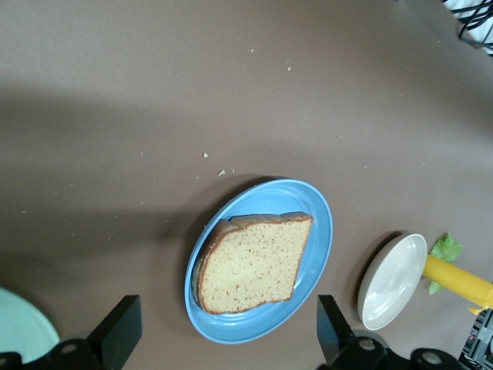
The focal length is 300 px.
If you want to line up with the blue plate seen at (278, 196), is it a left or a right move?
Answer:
right
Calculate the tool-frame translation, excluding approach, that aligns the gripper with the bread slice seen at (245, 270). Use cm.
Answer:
0.6 cm right and 4.1 cm down
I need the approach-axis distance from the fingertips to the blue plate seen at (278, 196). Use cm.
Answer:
about 18.1 cm
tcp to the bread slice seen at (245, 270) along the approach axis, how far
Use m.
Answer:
about 0.157 m
